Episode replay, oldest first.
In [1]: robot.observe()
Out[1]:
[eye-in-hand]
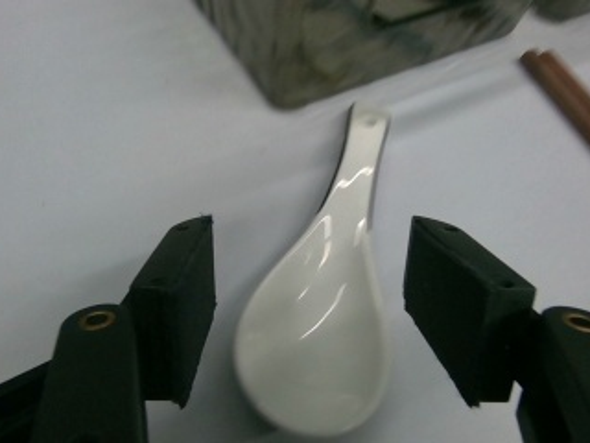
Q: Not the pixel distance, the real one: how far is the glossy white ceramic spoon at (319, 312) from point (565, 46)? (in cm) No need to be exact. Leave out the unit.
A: 21
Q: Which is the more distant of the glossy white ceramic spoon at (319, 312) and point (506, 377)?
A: glossy white ceramic spoon at (319, 312)
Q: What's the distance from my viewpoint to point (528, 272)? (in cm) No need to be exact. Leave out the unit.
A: 15
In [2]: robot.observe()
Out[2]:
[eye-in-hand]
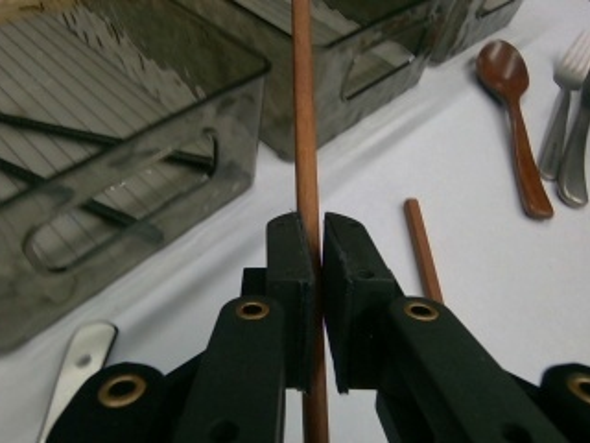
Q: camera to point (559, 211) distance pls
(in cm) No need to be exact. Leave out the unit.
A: 26
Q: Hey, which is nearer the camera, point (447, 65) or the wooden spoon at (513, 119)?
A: wooden spoon at (513, 119)
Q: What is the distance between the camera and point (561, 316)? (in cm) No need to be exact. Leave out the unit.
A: 21
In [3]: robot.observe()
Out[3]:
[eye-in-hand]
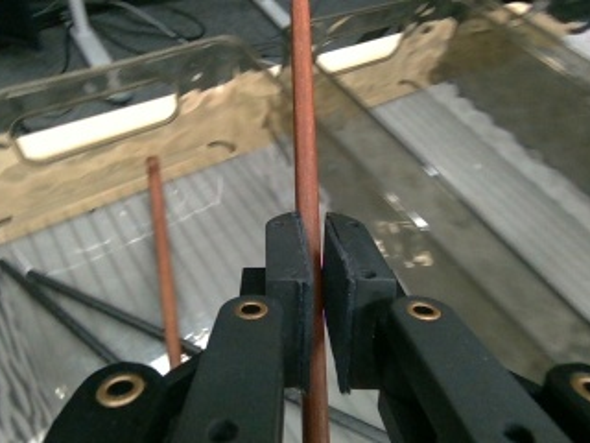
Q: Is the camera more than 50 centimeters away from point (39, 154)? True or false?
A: False
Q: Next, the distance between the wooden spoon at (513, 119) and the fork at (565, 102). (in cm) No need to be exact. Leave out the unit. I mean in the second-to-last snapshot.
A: 7
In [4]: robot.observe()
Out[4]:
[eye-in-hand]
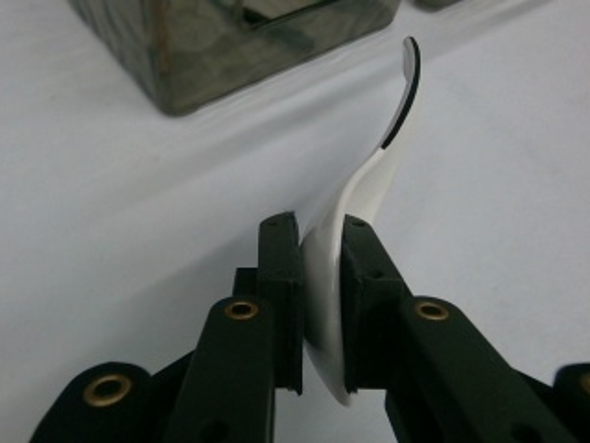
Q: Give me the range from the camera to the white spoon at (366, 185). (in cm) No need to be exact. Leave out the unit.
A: 13
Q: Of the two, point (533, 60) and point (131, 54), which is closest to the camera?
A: point (131, 54)
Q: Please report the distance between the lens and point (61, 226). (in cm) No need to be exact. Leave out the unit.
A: 14
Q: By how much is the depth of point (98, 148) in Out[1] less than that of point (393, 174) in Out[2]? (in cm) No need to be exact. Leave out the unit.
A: 10
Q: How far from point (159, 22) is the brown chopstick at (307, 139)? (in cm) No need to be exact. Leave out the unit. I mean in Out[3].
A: 163
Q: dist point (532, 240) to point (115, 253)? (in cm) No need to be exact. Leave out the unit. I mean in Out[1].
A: 15
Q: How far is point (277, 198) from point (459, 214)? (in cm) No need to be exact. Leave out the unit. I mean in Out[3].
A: 11
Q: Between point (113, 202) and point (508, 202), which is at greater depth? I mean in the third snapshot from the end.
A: point (508, 202)
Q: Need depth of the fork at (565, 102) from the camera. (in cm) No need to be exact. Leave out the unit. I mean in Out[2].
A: 33
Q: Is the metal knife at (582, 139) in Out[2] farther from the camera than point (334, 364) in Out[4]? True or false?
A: True
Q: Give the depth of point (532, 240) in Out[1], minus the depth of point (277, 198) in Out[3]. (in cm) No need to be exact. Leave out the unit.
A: -9
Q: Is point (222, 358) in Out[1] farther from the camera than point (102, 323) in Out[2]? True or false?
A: False
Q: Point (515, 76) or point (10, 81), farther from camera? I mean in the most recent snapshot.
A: point (515, 76)
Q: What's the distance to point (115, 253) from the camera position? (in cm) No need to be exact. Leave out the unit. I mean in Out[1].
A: 13
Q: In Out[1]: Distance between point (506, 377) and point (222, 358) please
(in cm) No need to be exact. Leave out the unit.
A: 8
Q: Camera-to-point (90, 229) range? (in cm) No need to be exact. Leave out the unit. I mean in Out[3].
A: 21
